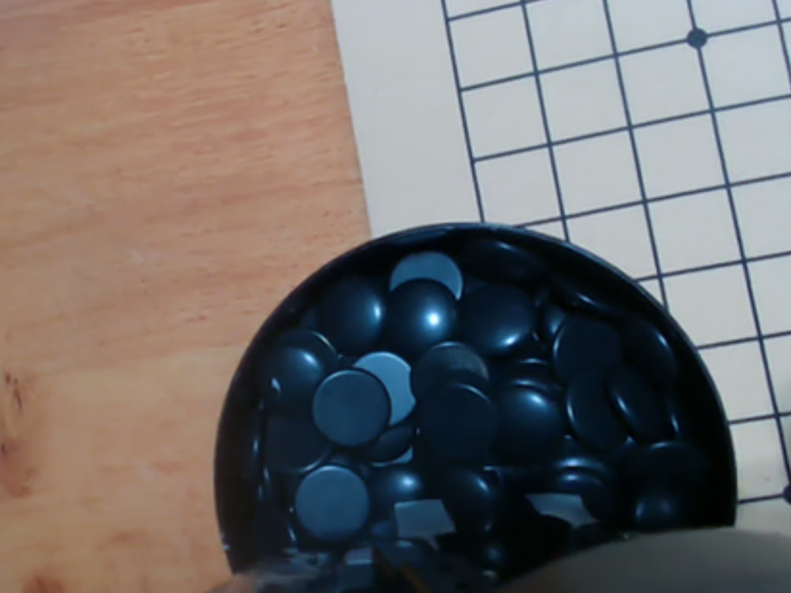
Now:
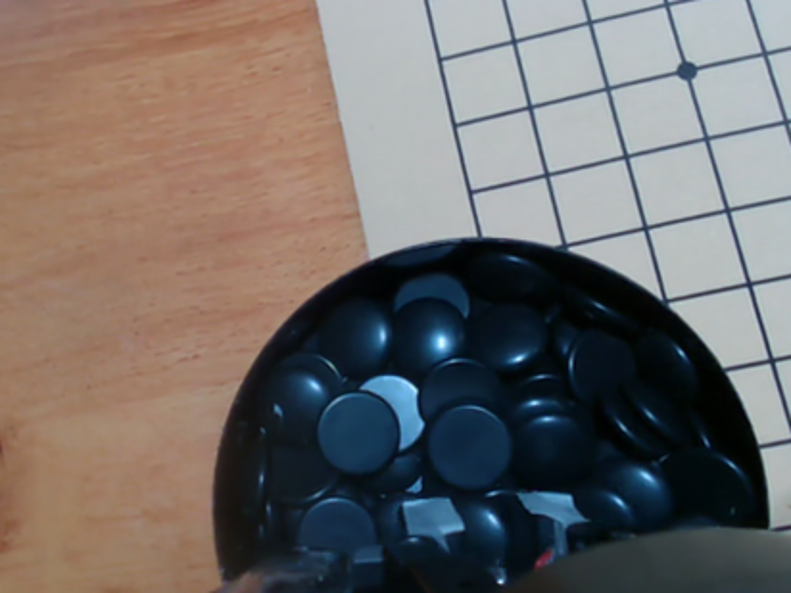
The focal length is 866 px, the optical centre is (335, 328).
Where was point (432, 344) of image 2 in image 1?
[425, 323]
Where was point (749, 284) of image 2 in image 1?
[744, 261]
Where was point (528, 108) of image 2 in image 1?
[534, 73]
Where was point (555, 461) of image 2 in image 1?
[539, 439]
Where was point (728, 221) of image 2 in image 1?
[728, 196]
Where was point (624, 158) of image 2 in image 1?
[628, 128]
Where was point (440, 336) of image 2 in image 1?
[433, 316]
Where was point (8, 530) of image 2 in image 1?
[29, 476]
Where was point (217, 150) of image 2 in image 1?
[223, 111]
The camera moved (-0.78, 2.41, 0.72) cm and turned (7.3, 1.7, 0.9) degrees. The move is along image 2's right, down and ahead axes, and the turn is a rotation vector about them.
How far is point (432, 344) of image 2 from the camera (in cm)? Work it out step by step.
Same point in image 1: (425, 323)
Lens distortion: small
Without the rotation = (425, 323) rotated by (-7.3, -1.7, -0.9) degrees = (400, 433)
Shift in y = 433 − 344 = 89 px
Pixels from centre = 433 − 328 = 105 px
Depth = (focal length × move down − pixels from centre × move ahead) ÷ shift = (866 × 2.41 − 105 × 0.72) ÷ 89 = (2087.06 − 75.6) ÷ 89 = 2011.46 ÷ 89 = 22.6 cm
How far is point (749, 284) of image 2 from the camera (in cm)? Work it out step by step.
Same point in image 1: (744, 261)
Lens distortion: small
Without the rotation = (744, 261) rotated by (-7.3, -1.7, -0.9) degrees = (712, 366)
Shift in y = 366 − 284 = 82 px
Pixels from centre = 366 − 328 = 38 px
Depth = (focal length × move down − pixels from centre × move ahead) ÷ shift = (866 × 2.41 − 38 × 0.72) ÷ 82 = (2087.06 − 27.36) ÷ 82 = 2059.7 ÷ 82 = 25.1 cm
